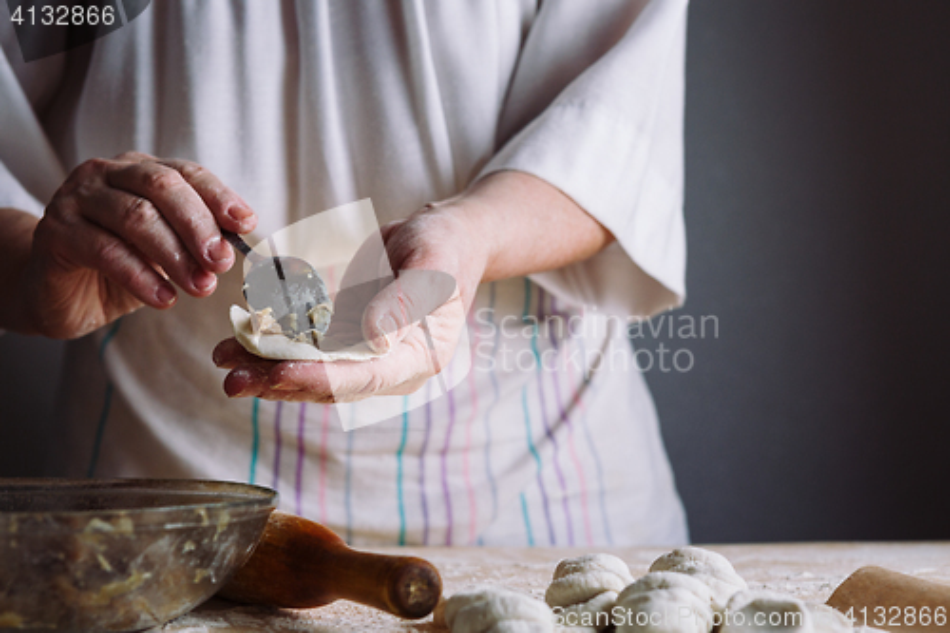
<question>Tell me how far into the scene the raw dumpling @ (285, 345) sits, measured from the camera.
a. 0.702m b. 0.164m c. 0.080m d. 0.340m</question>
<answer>a</answer>
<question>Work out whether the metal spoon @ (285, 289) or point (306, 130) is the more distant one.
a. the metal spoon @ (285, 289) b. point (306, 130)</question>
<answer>b</answer>
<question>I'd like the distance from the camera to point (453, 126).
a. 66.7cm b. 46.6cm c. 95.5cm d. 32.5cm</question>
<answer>c</answer>
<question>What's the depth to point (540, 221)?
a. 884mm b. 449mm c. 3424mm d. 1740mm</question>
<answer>a</answer>
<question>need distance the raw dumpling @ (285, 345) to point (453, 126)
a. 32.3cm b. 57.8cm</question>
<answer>a</answer>
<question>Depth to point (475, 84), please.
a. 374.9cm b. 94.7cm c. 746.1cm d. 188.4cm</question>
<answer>b</answer>
